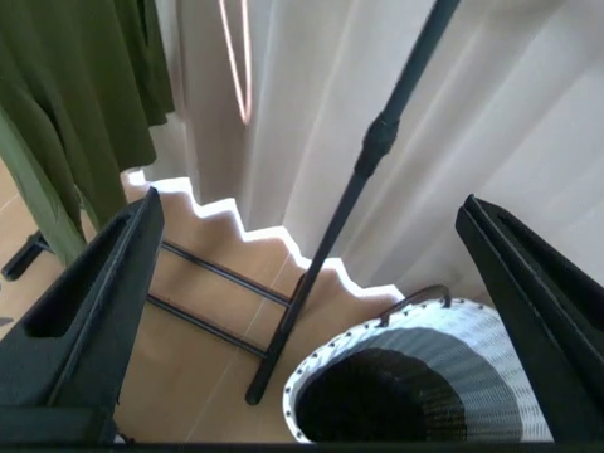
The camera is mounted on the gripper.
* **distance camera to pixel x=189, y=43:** 72.3 cm
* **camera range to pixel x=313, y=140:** 85.4 cm
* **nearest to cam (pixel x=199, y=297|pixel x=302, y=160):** Pixel x=302, y=160
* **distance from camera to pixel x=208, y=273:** 113.3 cm
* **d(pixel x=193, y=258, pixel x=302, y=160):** 43.8 cm
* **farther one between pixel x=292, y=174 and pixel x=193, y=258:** Pixel x=193, y=258
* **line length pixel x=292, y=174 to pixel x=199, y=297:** 42.5 cm
